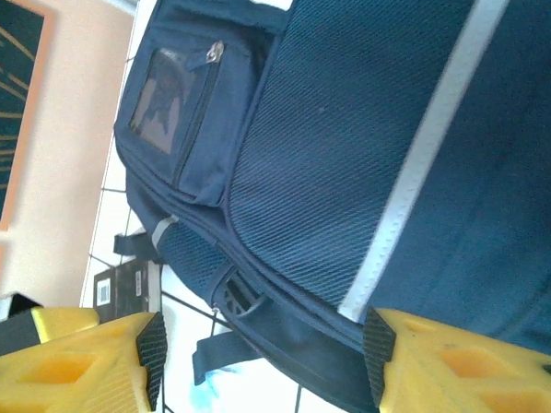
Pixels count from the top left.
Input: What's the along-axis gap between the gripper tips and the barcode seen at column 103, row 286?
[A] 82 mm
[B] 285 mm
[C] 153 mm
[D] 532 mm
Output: B
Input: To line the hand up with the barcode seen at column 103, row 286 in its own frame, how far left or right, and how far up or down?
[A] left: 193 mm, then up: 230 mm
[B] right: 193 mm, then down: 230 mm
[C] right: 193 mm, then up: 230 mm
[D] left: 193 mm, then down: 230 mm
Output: D
